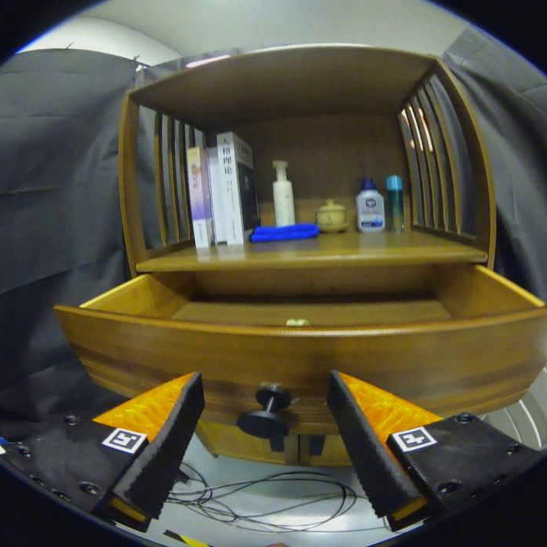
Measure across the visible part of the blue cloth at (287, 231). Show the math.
Actual span: about 13.5 cm
Opposite edges: (251, 234), (319, 230)
Apparent span = sqrt((319 - 251)^2 + (234 - 230)^2) = 68 px
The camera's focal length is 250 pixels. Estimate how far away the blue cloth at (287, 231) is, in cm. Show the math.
Depth = focal length * actual span / apparent span = 250 * 13.5 / 68 = 49.6 cm
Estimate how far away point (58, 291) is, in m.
0.671
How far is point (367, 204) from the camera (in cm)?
50.1
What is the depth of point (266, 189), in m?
0.622
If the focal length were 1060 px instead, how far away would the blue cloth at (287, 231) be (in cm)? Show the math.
Depth = focal length * actual span / apparent span = 1060 * 13.5 / 68 = 210.4 cm
